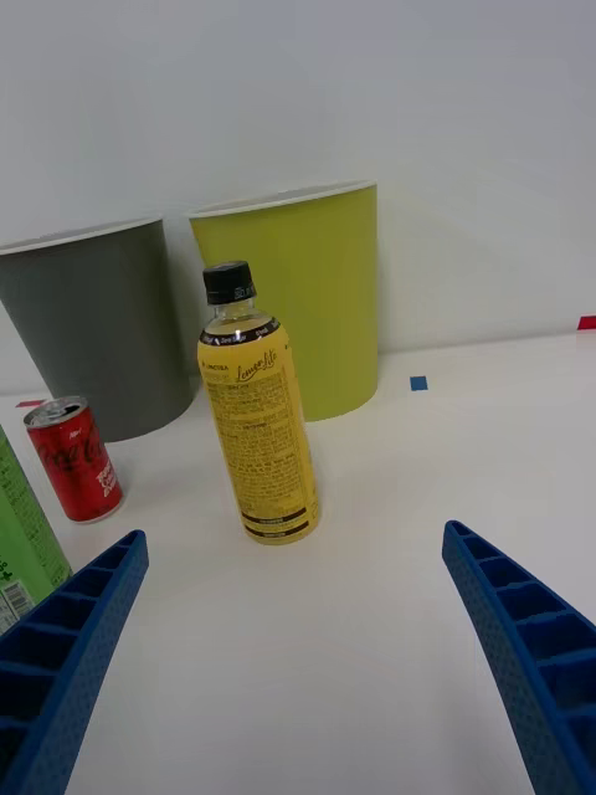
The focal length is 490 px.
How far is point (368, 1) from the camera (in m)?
0.493
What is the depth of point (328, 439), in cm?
50.4
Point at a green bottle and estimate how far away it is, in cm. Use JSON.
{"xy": [31, 562], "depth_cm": 30.7}
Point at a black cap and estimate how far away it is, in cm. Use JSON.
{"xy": [226, 282], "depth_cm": 30.1}
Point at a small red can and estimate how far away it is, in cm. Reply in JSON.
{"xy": [67, 440], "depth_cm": 39.9}
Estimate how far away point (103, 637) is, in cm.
10.8
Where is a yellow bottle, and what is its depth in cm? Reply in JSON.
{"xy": [247, 368], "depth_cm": 30.9}
